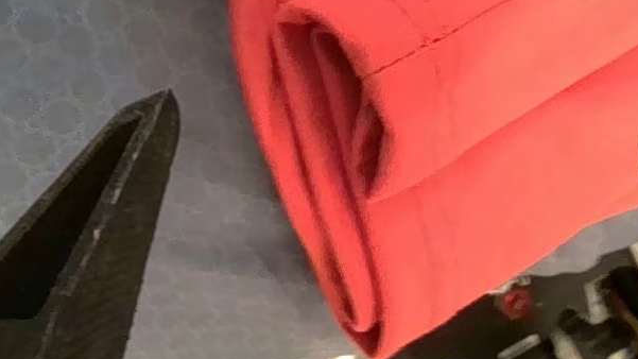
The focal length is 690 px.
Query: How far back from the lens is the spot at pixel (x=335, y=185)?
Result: ~5.7 inches.
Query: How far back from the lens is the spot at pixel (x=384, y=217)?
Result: ~5.9 inches.
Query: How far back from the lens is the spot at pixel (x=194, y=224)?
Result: ~6.0 inches.
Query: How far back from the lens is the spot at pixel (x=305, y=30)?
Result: ~5.3 inches.
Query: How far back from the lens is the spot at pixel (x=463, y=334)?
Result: ~23.1 inches.
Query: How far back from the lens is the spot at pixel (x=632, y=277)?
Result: ~25.8 inches.
